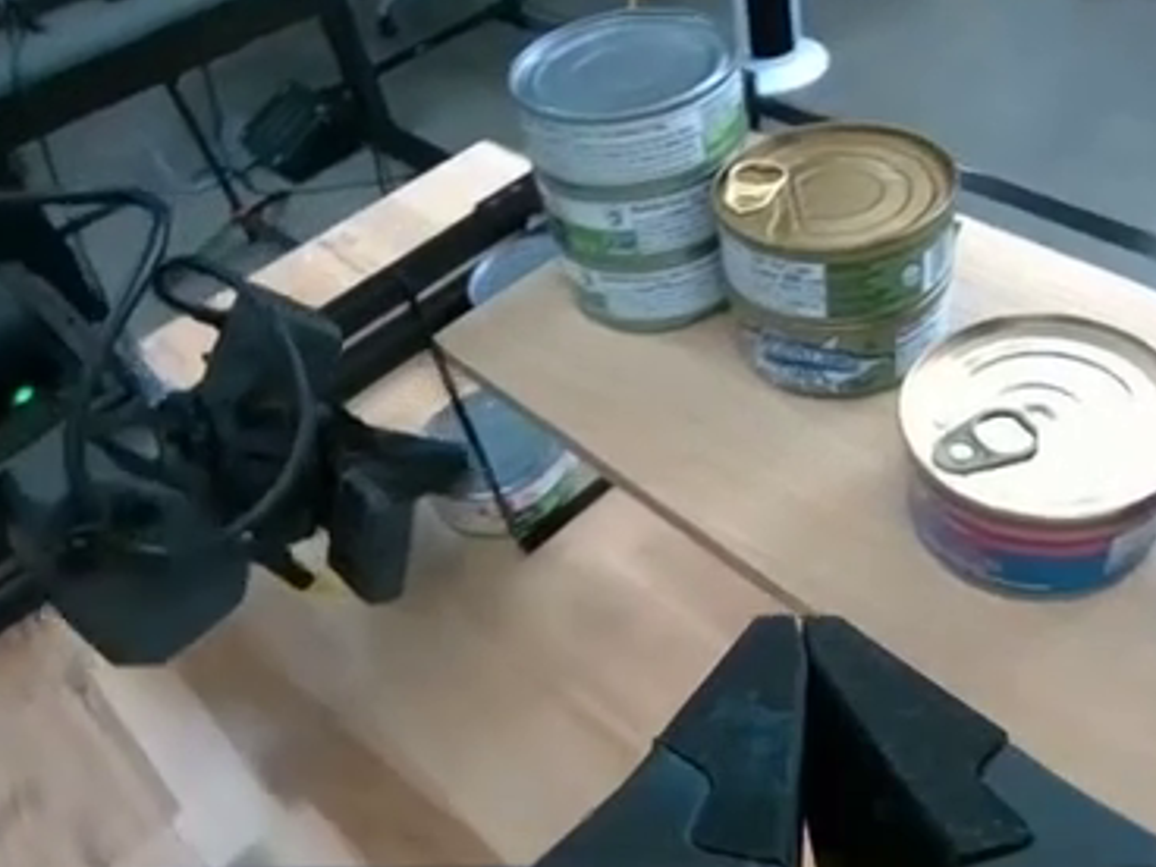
**If this photo were mirrored side-to-side, on which side of centre would the green-labelled tin at pixel x=837, y=196 be: left or right?**
left

**Would taping a card over the left half of the image leave the top tin at pixel x=1047, y=406 mostly uncovered?**
yes

